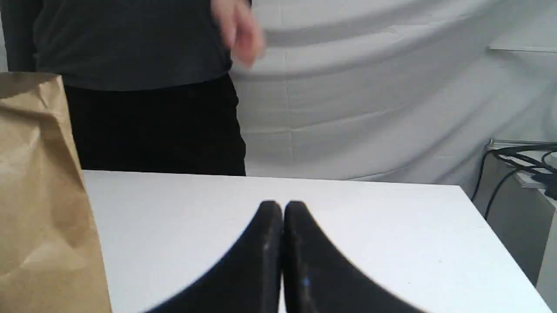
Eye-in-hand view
depth check: point x=372, y=61 vs point x=382, y=294, which is farther
point x=372, y=61
Find the distance between point x=297, y=31 and the camera. In m, please. Number only.
1.071
Tell me the distance between the camera and point x=511, y=162. In m, please. Number only.
1.115
is the camera less than 0.5 m away from point x=544, y=119
Yes or no?
No.
